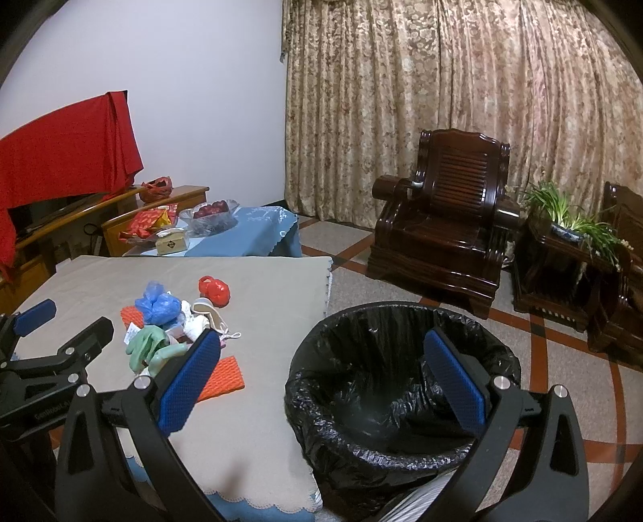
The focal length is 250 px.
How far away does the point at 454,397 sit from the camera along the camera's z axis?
0.07m

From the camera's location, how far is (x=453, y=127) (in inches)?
57.90

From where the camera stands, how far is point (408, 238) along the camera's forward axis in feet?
4.25

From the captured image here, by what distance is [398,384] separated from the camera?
0.44 meters

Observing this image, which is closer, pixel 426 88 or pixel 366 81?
pixel 426 88

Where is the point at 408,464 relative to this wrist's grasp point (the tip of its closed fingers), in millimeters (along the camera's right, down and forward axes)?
(87, 172, 50)

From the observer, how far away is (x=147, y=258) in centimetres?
73.3

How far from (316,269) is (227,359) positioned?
1.183 feet

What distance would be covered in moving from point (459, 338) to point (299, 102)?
8.784 feet

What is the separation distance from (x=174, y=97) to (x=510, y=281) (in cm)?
299.0

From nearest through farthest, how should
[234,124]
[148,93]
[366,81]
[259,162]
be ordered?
[148,93]
[366,81]
[234,124]
[259,162]

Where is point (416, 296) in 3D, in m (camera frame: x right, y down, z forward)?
(0.540, 0.191, 1.350)

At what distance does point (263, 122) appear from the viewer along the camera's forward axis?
222.6cm

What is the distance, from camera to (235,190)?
7.386 feet

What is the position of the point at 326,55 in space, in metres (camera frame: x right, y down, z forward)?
(0.037, -2.079, 1.809)

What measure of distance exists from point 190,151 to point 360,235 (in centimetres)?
169.6

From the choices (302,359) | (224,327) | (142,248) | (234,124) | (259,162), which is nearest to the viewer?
(302,359)

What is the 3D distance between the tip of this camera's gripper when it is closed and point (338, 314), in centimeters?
31.6

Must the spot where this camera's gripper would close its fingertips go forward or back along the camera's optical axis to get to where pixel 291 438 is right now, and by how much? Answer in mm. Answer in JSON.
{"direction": "forward", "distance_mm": 131}

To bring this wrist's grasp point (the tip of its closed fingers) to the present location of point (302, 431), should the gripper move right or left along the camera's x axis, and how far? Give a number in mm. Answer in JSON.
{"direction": "left", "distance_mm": 27}

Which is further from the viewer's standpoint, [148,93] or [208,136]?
[208,136]

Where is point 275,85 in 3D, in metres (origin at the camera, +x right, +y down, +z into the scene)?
(-0.513, -1.950, 2.145)

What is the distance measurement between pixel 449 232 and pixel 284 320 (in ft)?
3.94

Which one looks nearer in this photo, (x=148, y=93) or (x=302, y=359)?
(x=302, y=359)

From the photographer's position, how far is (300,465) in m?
0.23

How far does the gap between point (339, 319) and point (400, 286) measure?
1.12 metres

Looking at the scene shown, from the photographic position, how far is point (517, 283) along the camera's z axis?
1.23m
